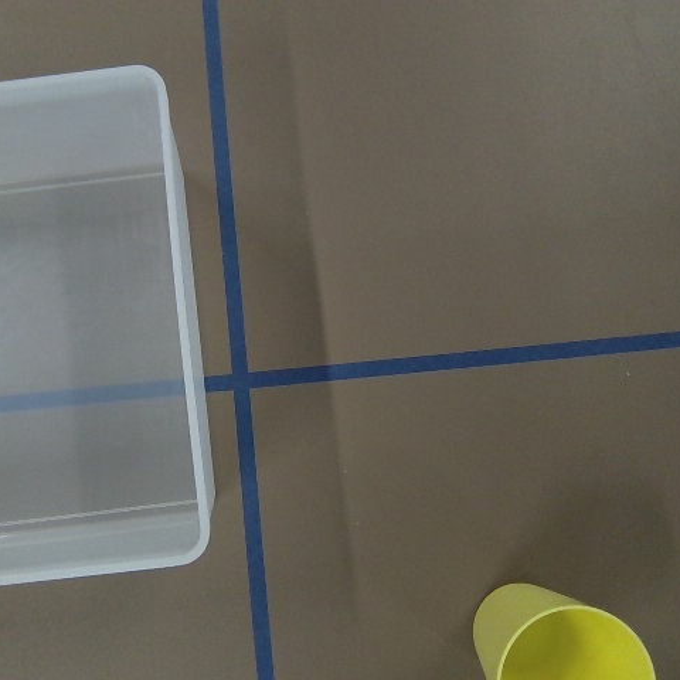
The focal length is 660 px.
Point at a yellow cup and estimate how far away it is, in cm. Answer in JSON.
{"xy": [550, 636], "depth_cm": 39.4}
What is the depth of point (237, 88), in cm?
43.2
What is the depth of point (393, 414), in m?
0.41
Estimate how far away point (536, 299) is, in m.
0.42
